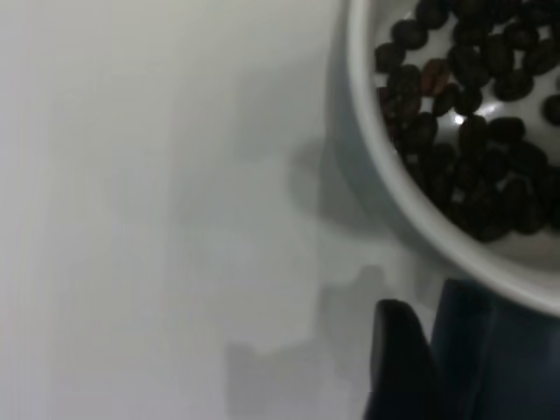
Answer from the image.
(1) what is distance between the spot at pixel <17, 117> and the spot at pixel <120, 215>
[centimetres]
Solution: 5.1
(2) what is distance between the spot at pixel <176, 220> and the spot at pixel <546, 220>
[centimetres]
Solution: 12.2
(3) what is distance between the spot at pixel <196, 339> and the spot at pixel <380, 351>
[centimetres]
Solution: 10.3
